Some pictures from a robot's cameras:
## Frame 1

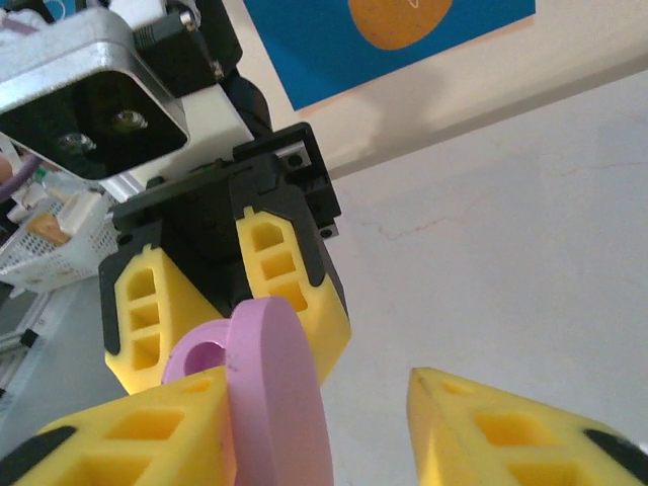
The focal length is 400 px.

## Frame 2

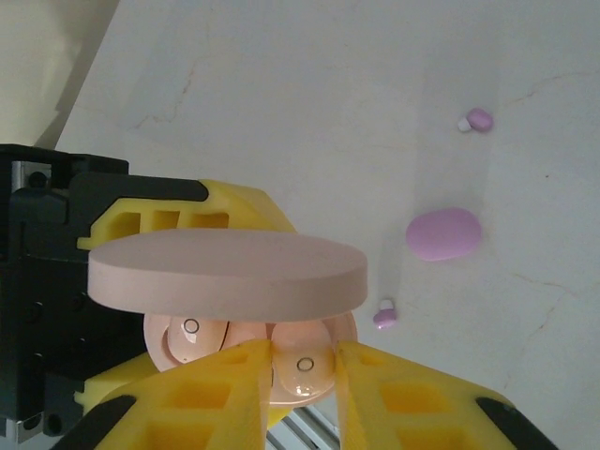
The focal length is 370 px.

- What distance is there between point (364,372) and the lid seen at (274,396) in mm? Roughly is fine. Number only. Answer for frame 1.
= 381
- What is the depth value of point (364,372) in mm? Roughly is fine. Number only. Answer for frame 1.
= 440
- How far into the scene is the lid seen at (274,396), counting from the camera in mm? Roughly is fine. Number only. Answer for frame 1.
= 81
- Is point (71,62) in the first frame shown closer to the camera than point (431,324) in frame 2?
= yes
